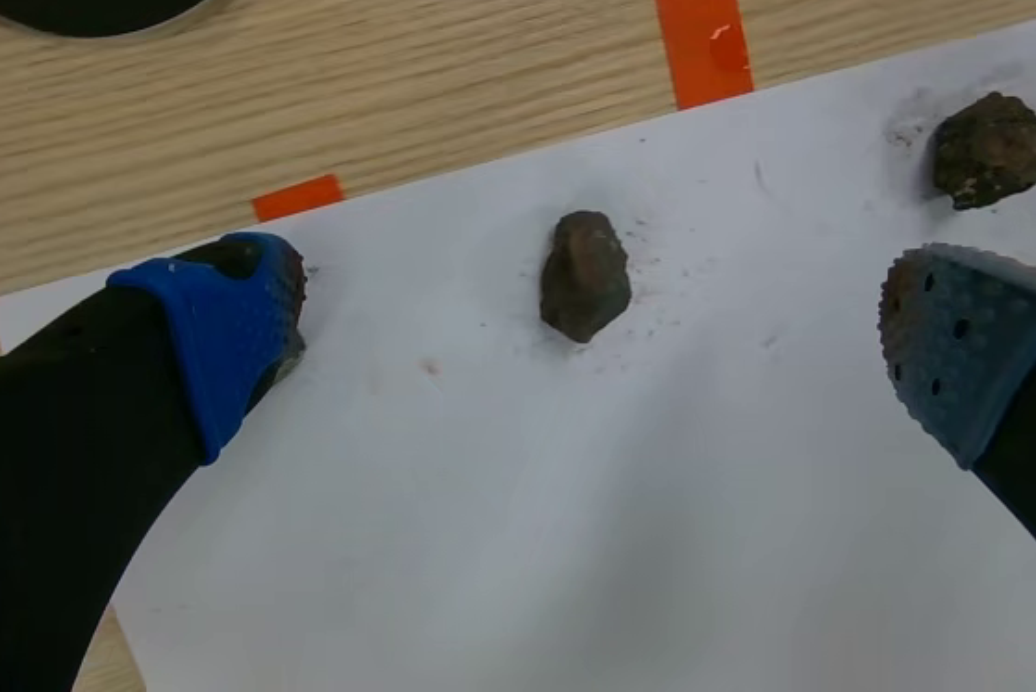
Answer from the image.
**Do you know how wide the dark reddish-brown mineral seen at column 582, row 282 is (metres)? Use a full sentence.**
The span of the dark reddish-brown mineral seen at column 582, row 282 from edge to edge is 0.020 m.

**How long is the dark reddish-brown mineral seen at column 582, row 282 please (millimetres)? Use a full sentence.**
Based on the photo, the length of the dark reddish-brown mineral seen at column 582, row 282 is estimated at 30 mm.

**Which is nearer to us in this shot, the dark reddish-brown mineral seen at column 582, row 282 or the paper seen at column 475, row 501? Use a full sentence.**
Of the dark reddish-brown mineral seen at column 582, row 282 and the paper seen at column 475, row 501, nearest the camera position is the dark reddish-brown mineral.

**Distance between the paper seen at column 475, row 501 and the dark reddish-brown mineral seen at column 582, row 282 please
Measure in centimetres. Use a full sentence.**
A string stretched from the paper seen at column 475, row 501 to the dark reddish-brown mineral seen at column 582, row 282 would measure 6.7 cm.

